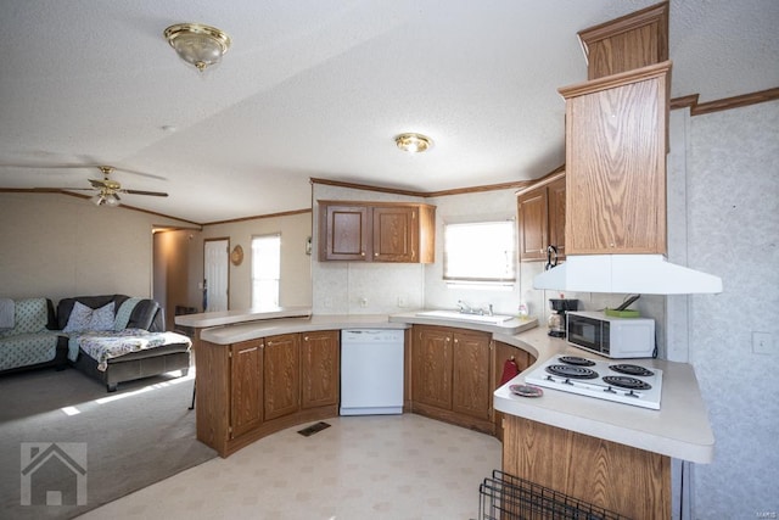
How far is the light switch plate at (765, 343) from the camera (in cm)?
196.1
